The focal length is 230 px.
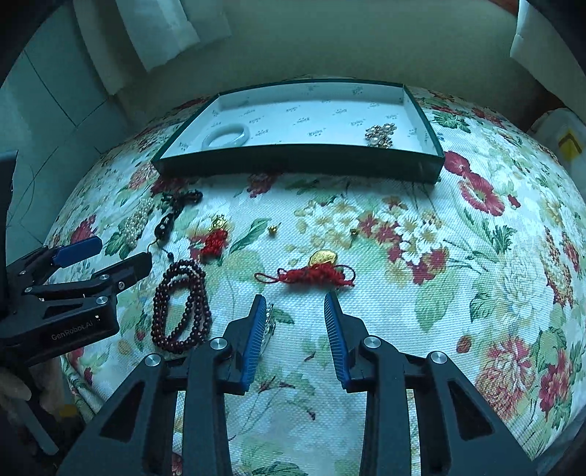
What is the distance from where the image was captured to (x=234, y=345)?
0.076 metres

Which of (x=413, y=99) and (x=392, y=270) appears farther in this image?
(x=413, y=99)

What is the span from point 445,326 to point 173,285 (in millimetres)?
212

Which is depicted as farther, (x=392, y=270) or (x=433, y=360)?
(x=392, y=270)

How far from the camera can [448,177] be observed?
0.190 metres

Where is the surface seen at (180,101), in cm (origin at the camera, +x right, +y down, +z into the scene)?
(-37.1, -46.3, 54.8)

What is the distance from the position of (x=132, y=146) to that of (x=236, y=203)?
0.410 m

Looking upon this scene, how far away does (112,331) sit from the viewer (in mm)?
79

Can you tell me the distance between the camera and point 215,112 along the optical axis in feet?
1.116

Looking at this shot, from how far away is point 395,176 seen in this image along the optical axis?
0.193 meters

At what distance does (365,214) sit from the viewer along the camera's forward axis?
0.180 m

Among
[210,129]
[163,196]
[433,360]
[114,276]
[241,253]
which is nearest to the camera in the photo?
[433,360]

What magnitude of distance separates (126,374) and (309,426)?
15.8 cm

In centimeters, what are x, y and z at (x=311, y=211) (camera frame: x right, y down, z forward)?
(1.4, -2.9, 19.0)

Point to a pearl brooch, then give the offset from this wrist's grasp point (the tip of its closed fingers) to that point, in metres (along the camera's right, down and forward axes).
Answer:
(381,135), offset (0.092, -0.156, 0.082)

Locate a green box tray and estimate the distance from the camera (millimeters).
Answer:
(293, 161), 205 millimeters

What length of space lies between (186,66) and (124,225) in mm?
569

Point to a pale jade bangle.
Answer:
[227,135]

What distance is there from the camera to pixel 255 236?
0.606 ft

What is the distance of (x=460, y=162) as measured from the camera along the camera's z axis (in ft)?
0.659

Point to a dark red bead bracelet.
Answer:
(183, 311)
